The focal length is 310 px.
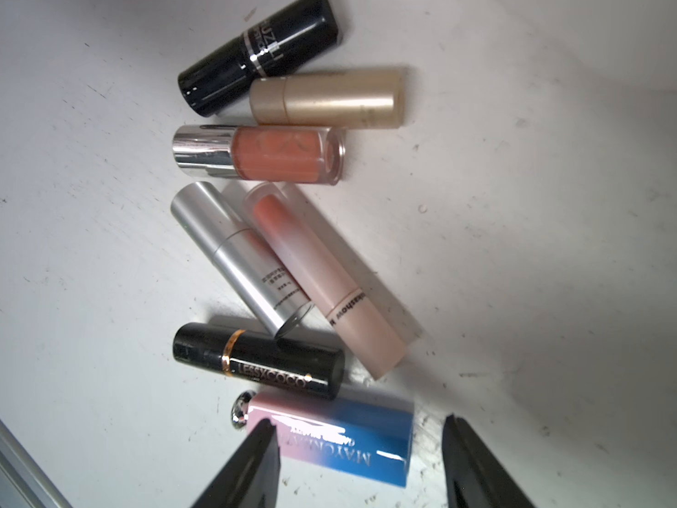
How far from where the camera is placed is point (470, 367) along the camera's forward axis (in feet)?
0.401

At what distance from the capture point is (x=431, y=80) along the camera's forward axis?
126 millimetres

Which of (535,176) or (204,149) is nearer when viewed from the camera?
(535,176)

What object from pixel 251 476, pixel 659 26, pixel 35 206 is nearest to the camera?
pixel 251 476

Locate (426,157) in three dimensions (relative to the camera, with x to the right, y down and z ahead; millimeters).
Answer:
(37, -38, 127)

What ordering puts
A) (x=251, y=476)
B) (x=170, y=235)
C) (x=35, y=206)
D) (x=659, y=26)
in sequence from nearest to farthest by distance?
(x=251, y=476) → (x=659, y=26) → (x=170, y=235) → (x=35, y=206)

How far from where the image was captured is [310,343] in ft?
0.444

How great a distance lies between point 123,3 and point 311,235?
0.170 meters

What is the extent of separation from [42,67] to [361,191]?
21.9 centimetres

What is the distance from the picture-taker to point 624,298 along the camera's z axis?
10.5 cm

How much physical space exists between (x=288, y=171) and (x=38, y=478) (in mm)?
247

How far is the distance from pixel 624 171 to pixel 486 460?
0.105 meters

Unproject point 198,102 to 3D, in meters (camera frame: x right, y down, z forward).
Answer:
(-0.064, -0.065, 0.148)

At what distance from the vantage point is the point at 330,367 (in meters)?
0.126

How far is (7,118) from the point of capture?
214mm

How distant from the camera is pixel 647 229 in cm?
10.3

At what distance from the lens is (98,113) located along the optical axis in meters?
0.188

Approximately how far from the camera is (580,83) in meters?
0.109

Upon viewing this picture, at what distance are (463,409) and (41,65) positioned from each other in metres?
0.299

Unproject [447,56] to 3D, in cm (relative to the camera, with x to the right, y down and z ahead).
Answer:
(4.5, -7.5, 12.4)

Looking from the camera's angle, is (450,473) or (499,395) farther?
(499,395)

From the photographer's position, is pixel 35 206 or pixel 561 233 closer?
pixel 561 233

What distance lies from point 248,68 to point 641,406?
0.198 meters
